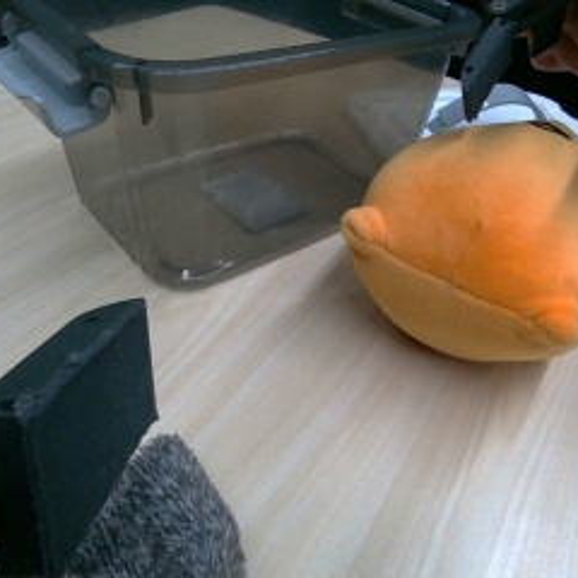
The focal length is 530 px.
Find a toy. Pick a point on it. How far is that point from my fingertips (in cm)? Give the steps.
Where the fingertips would meet: pixel (369, 324), depth ≈ 11.4 cm
Toy: pixel (485, 234), depth ≈ 21.5 cm
Forward = object depth − fingertip depth = 21.5 − 11.4 = 10.1 cm
Right of the fingertips ≈ 5.6 cm
Down from the fingertips ≈ -3.0 cm
Total distance = √(forward² + right² + down²) = √(10.1² + 5.6² + (-3.0)²) = 11.9 cm
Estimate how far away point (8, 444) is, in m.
0.061
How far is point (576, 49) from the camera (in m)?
0.268
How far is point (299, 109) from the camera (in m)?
0.253
